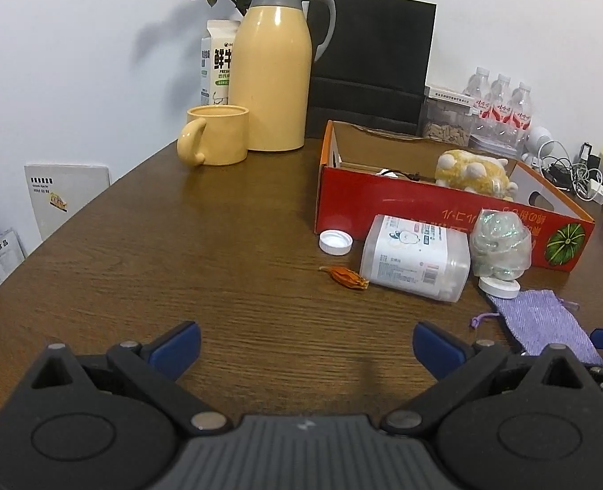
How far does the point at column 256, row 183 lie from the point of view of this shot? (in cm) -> 42 cm.
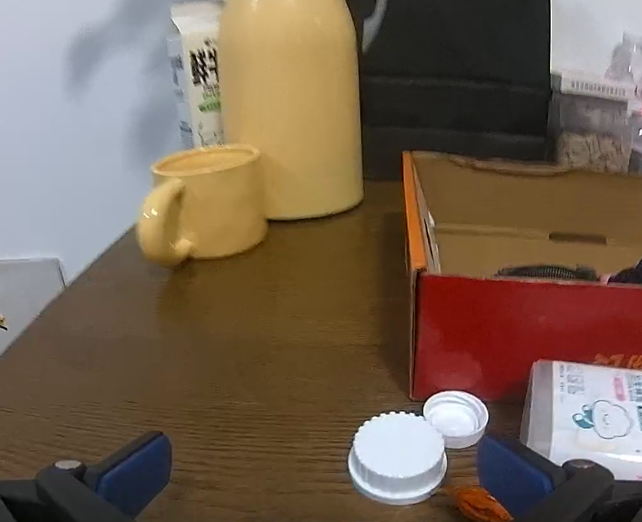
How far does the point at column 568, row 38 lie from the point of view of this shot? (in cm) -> 57 cm.
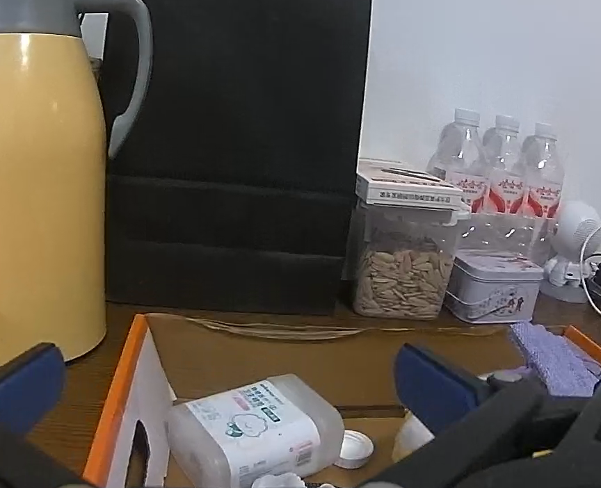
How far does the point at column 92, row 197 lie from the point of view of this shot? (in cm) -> 37 cm.
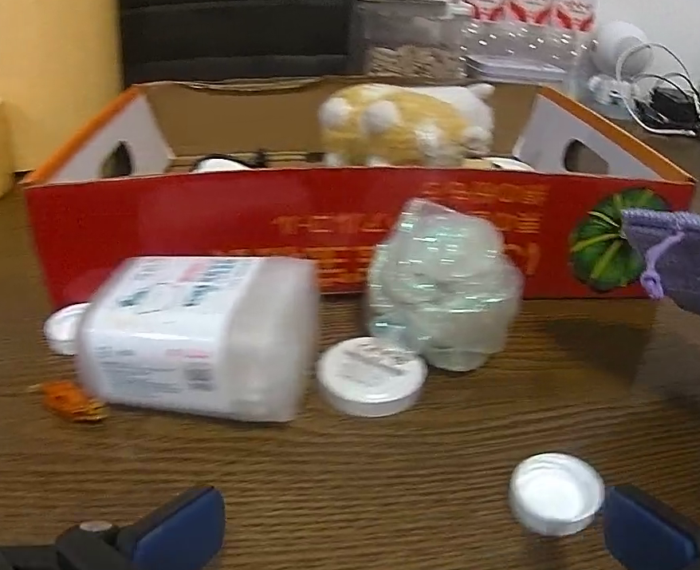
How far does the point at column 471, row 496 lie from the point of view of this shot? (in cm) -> 19 cm.
